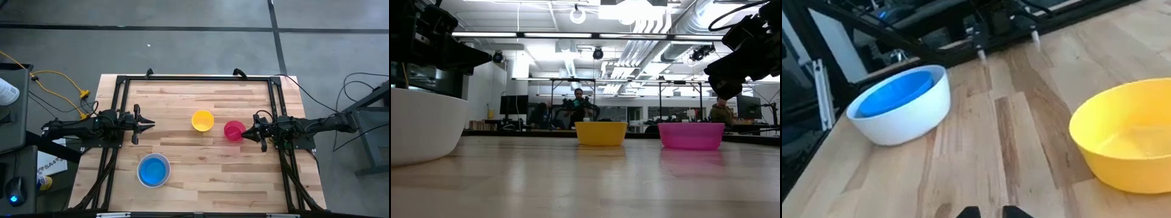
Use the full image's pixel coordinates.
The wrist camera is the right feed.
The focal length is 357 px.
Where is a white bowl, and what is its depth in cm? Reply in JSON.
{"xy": [891, 122], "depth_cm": 48.3}
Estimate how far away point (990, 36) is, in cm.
71.0
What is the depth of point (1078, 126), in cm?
32.2
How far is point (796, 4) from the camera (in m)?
0.665
